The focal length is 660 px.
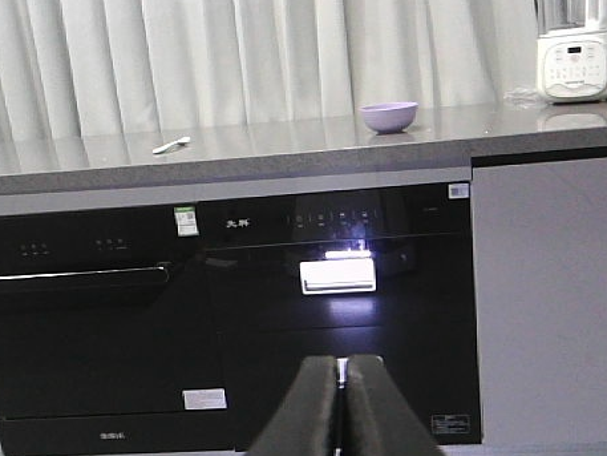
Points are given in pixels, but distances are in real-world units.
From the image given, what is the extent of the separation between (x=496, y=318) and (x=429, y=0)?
0.944 metres

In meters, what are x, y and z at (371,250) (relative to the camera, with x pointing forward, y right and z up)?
(1.401, 0.144, -0.049)

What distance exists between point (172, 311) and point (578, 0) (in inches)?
48.50

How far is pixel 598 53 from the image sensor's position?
1.533 metres

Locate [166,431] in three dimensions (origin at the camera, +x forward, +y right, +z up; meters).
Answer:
(1.604, -0.326, -0.488)

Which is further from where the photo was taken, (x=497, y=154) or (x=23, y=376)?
(x=23, y=376)

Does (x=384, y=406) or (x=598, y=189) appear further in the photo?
(x=598, y=189)

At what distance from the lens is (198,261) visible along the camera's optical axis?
4.804 feet

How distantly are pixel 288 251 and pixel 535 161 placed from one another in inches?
21.32

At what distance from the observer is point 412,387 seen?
1480 mm

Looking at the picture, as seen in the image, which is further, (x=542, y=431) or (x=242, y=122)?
(x=242, y=122)

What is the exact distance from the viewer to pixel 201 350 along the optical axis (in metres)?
1.525

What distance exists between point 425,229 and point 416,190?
86 mm

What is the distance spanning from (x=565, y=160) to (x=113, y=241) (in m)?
0.961

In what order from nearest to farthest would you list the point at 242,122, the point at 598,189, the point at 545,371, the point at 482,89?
the point at 598,189, the point at 545,371, the point at 482,89, the point at 242,122

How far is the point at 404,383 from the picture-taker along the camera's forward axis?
4.854 feet

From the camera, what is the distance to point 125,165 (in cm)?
142.4

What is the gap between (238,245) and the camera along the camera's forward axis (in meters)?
1.441

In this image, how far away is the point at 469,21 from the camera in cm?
181.5

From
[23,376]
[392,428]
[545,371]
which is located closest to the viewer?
[392,428]

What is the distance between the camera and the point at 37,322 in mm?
1556

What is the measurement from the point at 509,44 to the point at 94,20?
1191 mm

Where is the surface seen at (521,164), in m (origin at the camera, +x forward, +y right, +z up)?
(1.294, 0.431, 0.126)
